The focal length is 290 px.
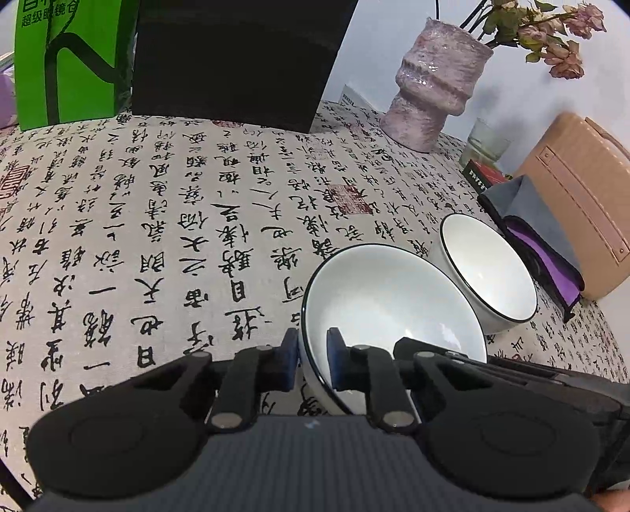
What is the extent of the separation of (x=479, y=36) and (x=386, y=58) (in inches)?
33.04

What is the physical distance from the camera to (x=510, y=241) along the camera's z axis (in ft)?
1.239

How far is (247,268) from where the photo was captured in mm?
221

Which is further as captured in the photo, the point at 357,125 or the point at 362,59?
the point at 362,59

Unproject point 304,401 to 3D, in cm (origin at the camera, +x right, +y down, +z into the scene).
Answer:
(-0.5, 8.6, 16.8)

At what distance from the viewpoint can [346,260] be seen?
0.560ft

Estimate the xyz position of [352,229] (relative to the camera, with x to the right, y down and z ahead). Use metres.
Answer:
(0.038, -0.033, 0.287)

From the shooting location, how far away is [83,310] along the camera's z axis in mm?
153

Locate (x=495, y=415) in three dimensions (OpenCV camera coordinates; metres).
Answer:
(0.043, 0.036, 0.053)

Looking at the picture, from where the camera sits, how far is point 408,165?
1.450 ft

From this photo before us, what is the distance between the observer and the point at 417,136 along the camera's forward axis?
47.6cm

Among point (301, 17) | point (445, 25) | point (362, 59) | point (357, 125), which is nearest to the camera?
point (301, 17)

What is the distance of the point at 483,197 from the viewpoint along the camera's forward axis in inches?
16.54

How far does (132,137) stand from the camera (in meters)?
0.283

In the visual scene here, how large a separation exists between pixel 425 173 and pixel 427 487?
469mm

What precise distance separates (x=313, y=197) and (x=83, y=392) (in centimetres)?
26.9

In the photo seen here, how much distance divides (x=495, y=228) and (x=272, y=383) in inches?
17.10

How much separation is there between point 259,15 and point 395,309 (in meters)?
0.353

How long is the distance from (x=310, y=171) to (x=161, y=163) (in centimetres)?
17.0

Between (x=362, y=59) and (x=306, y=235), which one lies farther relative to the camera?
(x=362, y=59)

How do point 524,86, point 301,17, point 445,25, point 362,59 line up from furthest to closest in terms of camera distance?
point 362,59, point 524,86, point 445,25, point 301,17

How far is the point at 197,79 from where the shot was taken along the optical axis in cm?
30.5

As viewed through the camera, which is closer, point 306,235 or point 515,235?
point 306,235
